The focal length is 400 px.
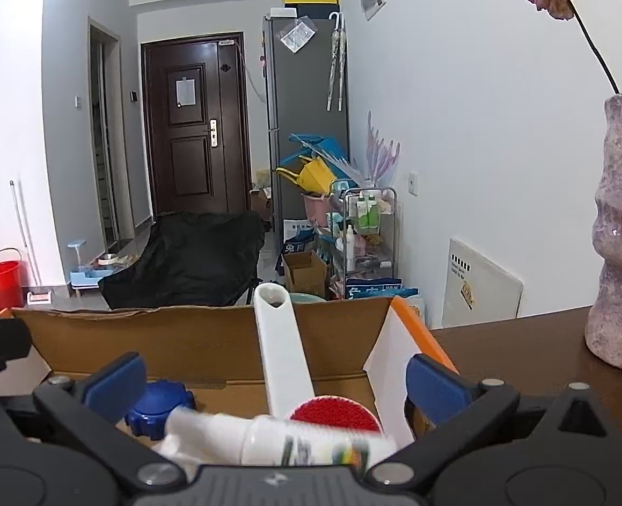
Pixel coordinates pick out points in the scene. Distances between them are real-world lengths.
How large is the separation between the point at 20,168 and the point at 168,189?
2340mm

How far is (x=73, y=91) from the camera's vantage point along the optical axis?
7.870ft

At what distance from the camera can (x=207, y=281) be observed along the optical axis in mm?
1454

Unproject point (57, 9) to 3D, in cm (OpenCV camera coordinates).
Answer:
(-170.0, -171.5, 196.5)

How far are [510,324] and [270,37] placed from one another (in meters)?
2.662

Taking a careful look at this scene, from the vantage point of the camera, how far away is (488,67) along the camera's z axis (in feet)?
3.121

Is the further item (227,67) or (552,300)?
(227,67)

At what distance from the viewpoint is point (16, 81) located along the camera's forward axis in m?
1.861

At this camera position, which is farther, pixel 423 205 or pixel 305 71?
pixel 305 71

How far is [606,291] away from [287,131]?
102.42 inches

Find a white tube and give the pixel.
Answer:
(271, 441)

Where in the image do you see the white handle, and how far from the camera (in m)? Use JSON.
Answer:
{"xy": [282, 346], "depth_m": 0.235}

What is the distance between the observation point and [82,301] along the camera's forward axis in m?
2.256

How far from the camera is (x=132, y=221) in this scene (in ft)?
12.109

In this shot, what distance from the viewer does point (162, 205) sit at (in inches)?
172.87

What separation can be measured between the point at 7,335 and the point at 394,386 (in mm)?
227

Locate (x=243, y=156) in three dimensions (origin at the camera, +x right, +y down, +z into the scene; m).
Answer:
(-0.748, -1.090, 4.359)

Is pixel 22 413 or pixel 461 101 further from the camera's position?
pixel 461 101

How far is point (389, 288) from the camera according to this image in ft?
5.648

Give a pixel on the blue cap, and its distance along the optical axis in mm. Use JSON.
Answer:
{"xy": [156, 411], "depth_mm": 239}
